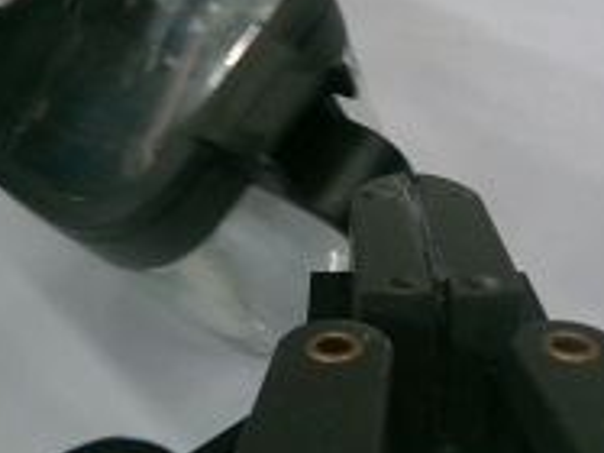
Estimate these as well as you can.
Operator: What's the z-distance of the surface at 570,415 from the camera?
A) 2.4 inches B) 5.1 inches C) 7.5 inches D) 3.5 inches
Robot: A
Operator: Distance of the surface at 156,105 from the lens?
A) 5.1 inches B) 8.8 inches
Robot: A
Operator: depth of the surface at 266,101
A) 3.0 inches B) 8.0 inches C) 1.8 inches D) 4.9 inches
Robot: D
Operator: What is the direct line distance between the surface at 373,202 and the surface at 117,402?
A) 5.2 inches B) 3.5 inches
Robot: A
